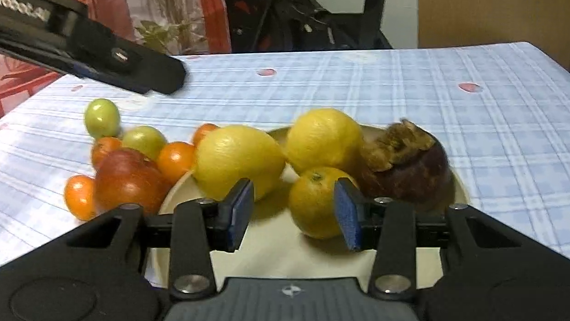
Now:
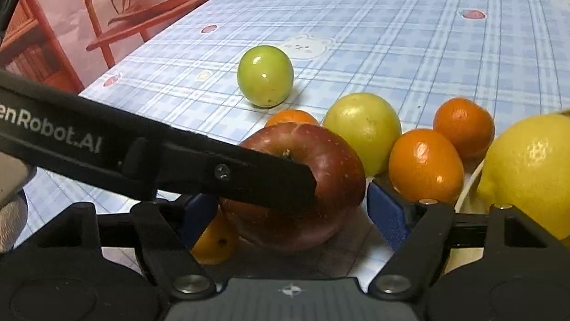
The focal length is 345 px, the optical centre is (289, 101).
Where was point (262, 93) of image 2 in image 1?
[98, 130]
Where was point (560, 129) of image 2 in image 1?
[235, 131]
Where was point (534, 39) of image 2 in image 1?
[306, 86]
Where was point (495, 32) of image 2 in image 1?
[276, 84]
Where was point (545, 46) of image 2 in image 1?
[313, 90]
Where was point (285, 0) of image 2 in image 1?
hidden
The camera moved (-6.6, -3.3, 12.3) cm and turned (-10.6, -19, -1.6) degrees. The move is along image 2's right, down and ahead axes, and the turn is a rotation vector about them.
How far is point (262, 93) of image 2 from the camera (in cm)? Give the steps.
Match in image 1: (98, 130)
Lens distortion: too large to triangulate
Depth ≈ 25.3 cm
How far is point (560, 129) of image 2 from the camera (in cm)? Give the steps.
Match in image 1: (235, 131)
Lens distortion: too large to triangulate
Depth ≈ 10.4 cm
